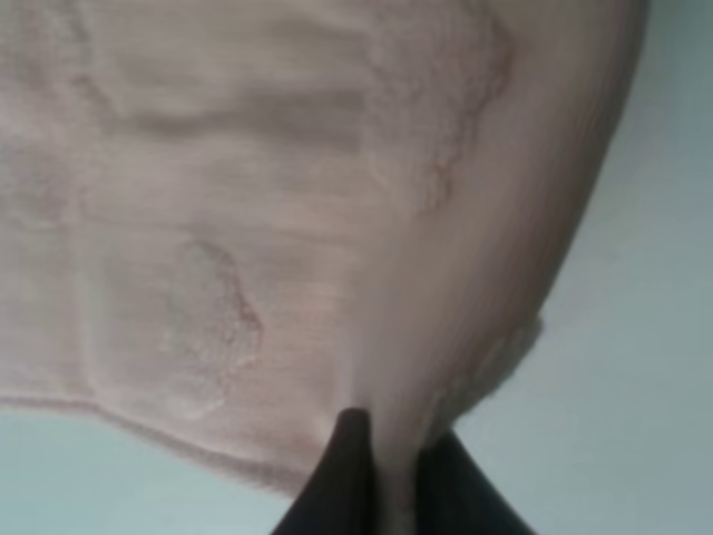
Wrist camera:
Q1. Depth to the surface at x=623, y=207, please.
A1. 15.1 centimetres

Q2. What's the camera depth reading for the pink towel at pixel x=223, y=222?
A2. 16.5 centimetres

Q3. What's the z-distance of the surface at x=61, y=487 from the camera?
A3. 18.5 centimetres

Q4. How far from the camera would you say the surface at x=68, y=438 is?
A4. 18.3 centimetres

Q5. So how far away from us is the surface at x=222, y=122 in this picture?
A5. 16.1 centimetres

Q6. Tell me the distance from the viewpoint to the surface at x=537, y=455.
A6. 16.7 centimetres

